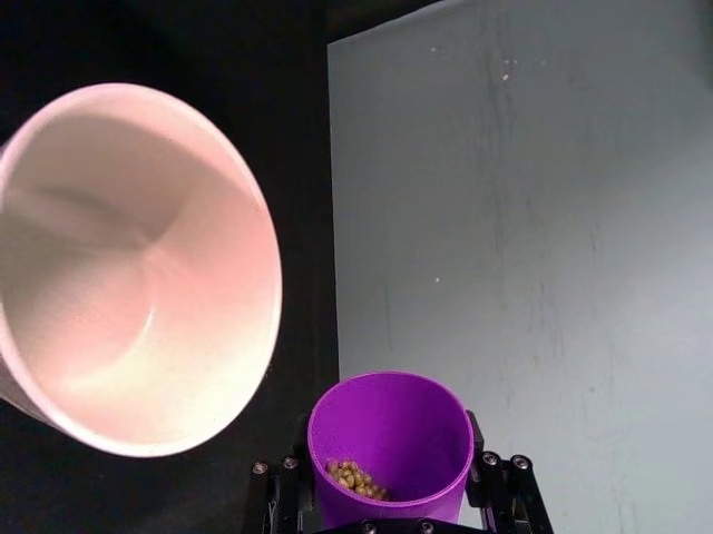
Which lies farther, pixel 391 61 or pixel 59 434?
pixel 391 61

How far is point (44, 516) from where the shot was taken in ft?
0.617

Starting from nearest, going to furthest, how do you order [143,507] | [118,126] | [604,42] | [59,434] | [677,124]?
[118,126] < [59,434] < [143,507] < [677,124] < [604,42]

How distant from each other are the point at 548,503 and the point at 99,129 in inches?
27.46

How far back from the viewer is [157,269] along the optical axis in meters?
0.232

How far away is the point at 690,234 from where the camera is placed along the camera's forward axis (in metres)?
0.585

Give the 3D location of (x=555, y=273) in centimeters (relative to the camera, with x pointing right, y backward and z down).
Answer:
(29.4, -64.4, 0.8)

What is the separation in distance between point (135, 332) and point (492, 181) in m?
0.601

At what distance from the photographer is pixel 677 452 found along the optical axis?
56.2 centimetres

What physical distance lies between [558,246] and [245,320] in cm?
55.8

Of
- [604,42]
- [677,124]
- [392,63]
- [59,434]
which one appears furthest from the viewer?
[392,63]

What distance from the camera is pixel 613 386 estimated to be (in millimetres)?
599

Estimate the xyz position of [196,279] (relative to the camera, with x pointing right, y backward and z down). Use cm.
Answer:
(-8.4, -23.1, 0.6)

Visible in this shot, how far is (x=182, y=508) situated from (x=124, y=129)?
21.2 cm

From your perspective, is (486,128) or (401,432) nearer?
(401,432)

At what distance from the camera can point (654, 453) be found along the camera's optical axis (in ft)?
1.874

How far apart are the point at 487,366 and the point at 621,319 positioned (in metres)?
0.195

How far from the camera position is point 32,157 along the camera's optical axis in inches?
5.33

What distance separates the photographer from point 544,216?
659mm

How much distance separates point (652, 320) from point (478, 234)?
0.265m

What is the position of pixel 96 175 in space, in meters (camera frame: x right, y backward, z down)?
(-0.112, -0.187, -0.040)

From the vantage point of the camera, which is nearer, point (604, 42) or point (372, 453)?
point (372, 453)

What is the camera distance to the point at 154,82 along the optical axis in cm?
27.3
